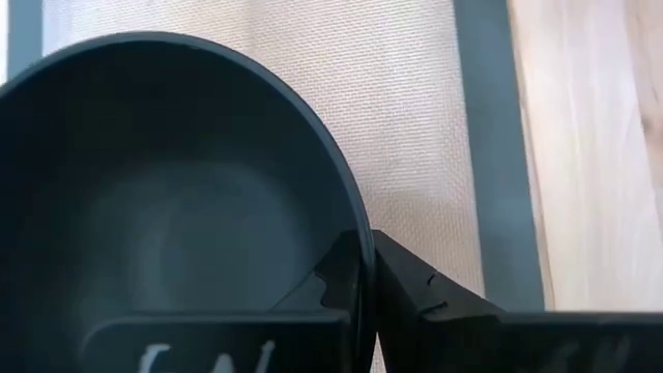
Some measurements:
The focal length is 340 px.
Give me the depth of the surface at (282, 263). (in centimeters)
14.5 centimeters
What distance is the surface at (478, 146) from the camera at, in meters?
0.162 meters
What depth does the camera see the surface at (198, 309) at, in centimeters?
14.8 centimeters
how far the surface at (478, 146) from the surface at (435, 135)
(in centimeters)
2.1 centimeters
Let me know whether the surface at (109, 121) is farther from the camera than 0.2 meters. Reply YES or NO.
NO
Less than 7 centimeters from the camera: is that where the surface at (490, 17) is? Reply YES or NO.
NO
